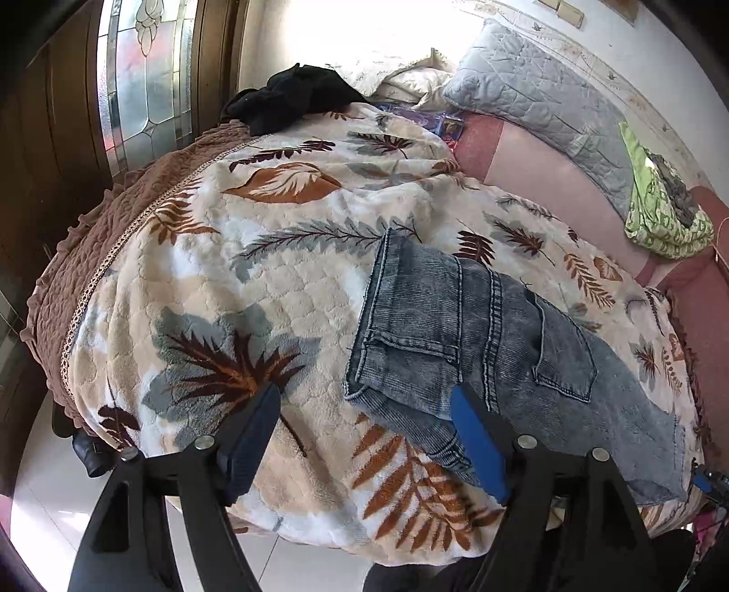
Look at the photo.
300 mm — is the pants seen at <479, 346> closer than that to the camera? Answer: Yes
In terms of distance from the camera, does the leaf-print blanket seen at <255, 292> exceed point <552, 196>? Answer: No
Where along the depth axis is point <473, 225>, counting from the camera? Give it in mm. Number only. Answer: 410
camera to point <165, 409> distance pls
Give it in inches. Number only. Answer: 6.3
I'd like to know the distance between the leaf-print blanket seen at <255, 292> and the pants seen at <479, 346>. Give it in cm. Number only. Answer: 18.9
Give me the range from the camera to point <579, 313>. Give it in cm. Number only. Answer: 35.5
